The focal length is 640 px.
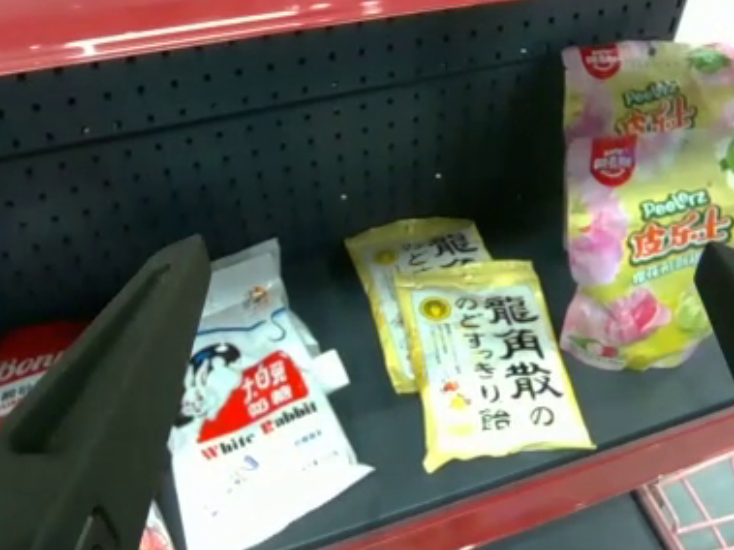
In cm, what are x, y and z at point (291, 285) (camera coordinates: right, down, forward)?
(-7.2, 1.1, 61.4)

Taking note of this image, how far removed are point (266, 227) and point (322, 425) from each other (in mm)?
212

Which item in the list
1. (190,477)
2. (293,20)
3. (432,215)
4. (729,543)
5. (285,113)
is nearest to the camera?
(293,20)

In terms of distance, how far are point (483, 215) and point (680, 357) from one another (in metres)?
0.238

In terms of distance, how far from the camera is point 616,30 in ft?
1.864

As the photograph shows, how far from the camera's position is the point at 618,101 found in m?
0.552

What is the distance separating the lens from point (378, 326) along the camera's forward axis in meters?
0.565

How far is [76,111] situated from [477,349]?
360 millimetres

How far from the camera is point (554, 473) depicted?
0.481 metres

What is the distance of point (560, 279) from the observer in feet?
1.946

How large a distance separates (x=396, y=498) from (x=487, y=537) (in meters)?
0.081

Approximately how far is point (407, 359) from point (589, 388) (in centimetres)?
15.5

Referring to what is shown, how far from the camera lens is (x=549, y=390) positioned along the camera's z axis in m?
0.501

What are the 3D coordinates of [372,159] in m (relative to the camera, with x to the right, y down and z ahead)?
(0.006, -0.105, 0.589)

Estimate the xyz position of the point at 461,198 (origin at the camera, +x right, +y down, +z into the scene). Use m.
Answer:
(0.097, -0.077, 0.647)

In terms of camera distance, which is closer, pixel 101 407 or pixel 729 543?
pixel 101 407

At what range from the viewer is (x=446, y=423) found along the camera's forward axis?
48.1 centimetres

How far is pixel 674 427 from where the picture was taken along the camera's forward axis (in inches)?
19.76

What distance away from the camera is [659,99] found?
0.553 metres

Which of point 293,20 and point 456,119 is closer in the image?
point 293,20

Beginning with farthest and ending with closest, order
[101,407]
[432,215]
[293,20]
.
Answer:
[432,215] → [293,20] → [101,407]

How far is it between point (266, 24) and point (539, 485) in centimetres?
42.5

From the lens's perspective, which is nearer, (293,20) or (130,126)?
(293,20)
